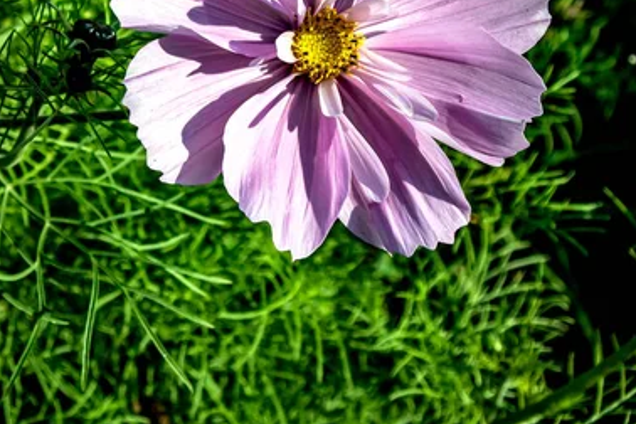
Quick one: the spot at pixel (330, 268) nearer the lens than the flower's disc florets seen at (325, 46)? Write 1 for yes and 0 for no. 0
What's the range from the camera to the spot at pixel (399, 69)? 26.0 centimetres.
What distance separates the spot at pixel (196, 147) from the camera? 25.2 centimetres.
At what distance from the camera does the spot at pixel (498, 133) appear? 25.3 centimetres.
